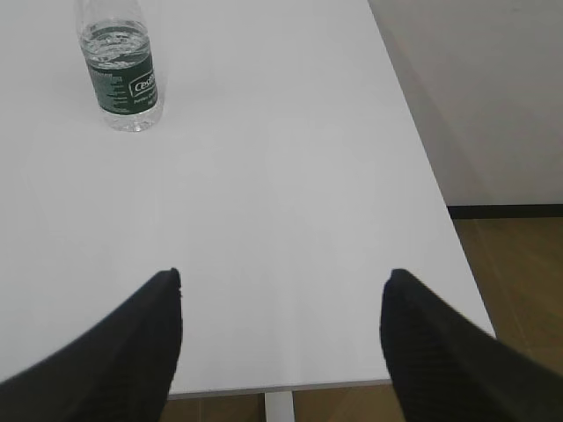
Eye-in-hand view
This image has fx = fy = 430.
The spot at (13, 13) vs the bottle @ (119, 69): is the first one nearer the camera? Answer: no
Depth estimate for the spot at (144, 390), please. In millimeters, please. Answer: about 93 millimetres
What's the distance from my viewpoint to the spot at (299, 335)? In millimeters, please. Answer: about 340 millimetres
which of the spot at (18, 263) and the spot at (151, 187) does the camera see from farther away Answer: the spot at (151, 187)
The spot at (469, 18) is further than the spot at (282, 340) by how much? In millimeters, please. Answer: about 453 millimetres
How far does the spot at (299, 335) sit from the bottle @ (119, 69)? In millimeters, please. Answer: about 280 millimetres
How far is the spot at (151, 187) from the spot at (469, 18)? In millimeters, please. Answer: about 674 millimetres
